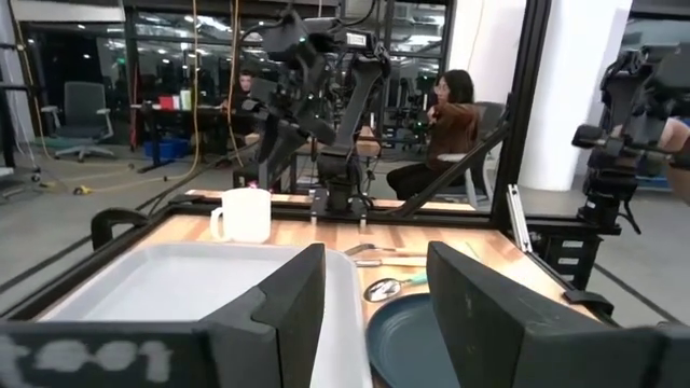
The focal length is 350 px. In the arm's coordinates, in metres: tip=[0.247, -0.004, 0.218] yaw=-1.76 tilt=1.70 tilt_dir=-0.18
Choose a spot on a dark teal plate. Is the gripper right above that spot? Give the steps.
Dark teal plate: pixel (405, 346)
Spot straight below the gripper: below the image
Error right in the image ≈ 0.068 m
Error up in the image ≈ 0.243 m
Image right, in the arm's axes = (cos(yaw), sin(yaw)) = (cos(-1.76), sin(-1.76)) = (-0.188, -0.982)
Image up, in the arm's axes = (-sin(yaw), cos(yaw)) = (0.982, -0.188)
Move = error right × image right + error up × image up = 0.068 × (-0.188, -0.982) + 0.243 × (0.982, -0.188) = (0.226, -0.112) m
Goal = tip + move = (0.247, -0.004) + (0.226, -0.112) = (0.473, -0.116) m
Distance to move = √(0.226² + (-0.112)²) = 0.252 m
Lined up (within 0.02 m)? 0.252 ≥ 0.02, so no
